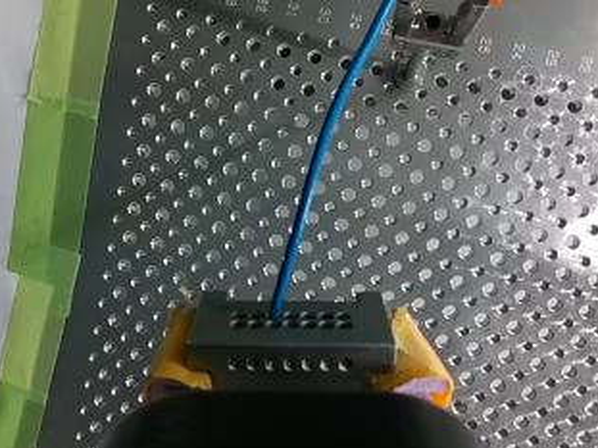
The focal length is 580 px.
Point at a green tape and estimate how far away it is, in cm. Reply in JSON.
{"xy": [77, 20], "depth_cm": 38.3}
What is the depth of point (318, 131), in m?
0.372
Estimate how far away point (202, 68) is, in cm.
37.6
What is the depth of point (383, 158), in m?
0.368
